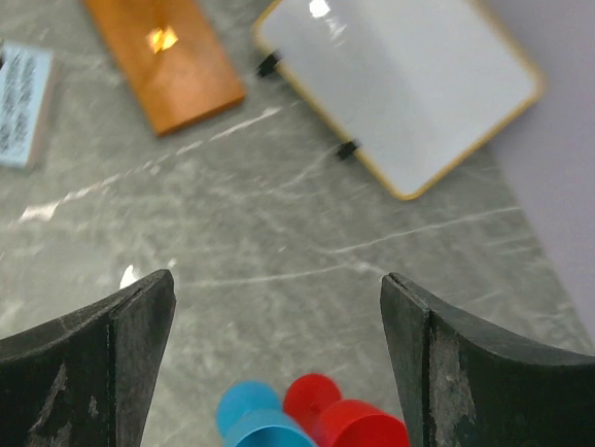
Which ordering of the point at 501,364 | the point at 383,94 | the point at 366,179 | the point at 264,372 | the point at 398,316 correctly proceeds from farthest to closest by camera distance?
the point at 366,179 → the point at 383,94 → the point at 264,372 → the point at 398,316 → the point at 501,364

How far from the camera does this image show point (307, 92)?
1.688 feet

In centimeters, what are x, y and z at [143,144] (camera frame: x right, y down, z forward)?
(-18.2, -9.3, 47.7)

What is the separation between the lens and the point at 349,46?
1.622 feet

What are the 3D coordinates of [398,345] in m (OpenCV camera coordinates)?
(0.032, 0.038, 0.127)

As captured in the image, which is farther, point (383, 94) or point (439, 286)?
point (439, 286)

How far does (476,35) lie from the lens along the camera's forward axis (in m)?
0.468

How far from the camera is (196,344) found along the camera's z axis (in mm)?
454

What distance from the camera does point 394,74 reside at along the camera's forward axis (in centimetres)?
49.3

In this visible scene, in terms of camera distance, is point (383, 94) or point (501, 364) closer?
point (501, 364)

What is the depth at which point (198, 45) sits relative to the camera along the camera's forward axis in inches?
19.49

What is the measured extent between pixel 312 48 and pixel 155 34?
0.622 ft

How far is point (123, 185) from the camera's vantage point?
1.518ft

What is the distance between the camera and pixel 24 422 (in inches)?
2.42

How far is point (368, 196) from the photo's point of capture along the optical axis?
541 millimetres

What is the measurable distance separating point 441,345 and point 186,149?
445mm

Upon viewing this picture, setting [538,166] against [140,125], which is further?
[538,166]

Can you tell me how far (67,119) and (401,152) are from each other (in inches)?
15.77

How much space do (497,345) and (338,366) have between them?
43.9cm

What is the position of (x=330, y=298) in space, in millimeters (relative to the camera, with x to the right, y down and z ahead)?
(41, 93, 504)

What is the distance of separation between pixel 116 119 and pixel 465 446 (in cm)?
49.3

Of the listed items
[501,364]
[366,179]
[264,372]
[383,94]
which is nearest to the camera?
[501,364]

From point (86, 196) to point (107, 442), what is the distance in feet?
1.367
